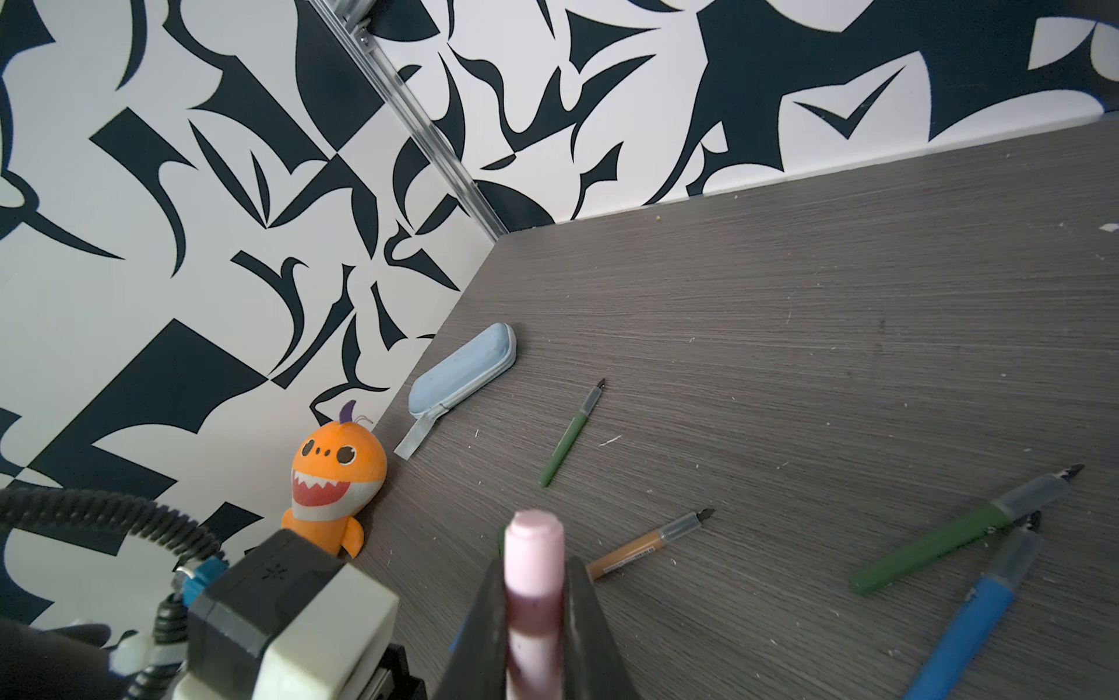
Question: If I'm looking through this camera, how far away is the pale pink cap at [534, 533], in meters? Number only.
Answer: 0.087

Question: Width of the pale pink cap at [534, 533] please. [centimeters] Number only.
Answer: 1.4

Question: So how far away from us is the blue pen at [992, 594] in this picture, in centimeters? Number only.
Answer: 19.1

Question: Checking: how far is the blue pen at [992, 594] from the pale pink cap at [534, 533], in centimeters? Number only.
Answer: 25.7

